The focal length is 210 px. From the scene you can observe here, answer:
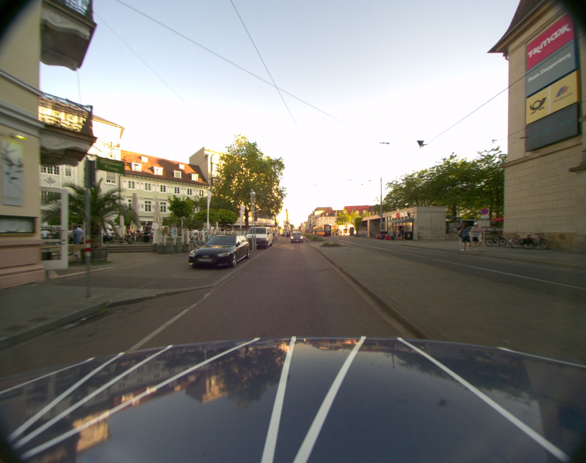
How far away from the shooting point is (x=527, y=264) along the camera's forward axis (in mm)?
9077

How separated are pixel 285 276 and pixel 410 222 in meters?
28.5

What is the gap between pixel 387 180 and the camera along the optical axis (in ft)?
143

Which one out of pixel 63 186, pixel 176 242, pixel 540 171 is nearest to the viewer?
pixel 63 186

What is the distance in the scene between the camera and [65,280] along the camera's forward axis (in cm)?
659

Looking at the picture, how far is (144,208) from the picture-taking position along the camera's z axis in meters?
37.2

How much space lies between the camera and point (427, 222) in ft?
91.8

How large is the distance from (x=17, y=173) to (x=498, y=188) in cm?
4726

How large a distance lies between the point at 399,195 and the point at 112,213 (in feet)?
148

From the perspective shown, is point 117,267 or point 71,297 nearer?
point 71,297

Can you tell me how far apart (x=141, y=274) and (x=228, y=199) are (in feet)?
87.1

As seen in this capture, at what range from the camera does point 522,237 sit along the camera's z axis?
15.9 metres

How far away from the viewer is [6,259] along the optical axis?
5.24 m

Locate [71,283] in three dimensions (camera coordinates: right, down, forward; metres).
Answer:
(-6.82, 1.52, 6.30)

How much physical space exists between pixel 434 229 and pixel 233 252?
28924 mm

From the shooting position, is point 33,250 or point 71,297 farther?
point 33,250

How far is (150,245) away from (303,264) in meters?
14.1

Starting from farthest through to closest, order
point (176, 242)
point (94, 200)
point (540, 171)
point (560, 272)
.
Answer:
point (540, 171), point (176, 242), point (94, 200), point (560, 272)

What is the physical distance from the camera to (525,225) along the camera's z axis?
15758 mm

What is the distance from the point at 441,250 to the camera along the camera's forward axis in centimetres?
1474

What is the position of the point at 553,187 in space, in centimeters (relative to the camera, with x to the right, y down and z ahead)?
(1767, -312, 1403)

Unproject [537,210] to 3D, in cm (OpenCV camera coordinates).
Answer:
(1769, -172, 1496)

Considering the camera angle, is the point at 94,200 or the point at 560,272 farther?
the point at 94,200
